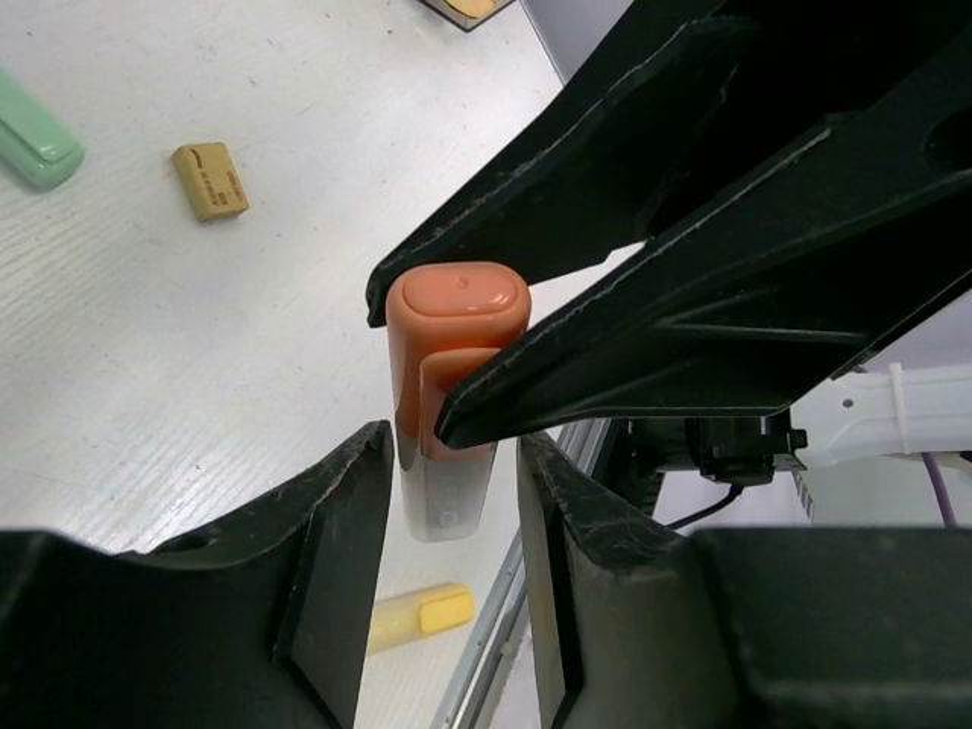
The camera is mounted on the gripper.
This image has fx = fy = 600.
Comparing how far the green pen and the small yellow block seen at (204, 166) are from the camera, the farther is the small yellow block.
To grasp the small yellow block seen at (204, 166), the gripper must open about 0.9 inches.
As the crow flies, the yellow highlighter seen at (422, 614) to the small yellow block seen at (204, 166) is 9.8 inches.
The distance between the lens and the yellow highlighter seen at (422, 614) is 12.6 inches.
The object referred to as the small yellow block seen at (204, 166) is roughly 1.3 inches long.
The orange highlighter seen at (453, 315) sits 3.8 inches from the camera.
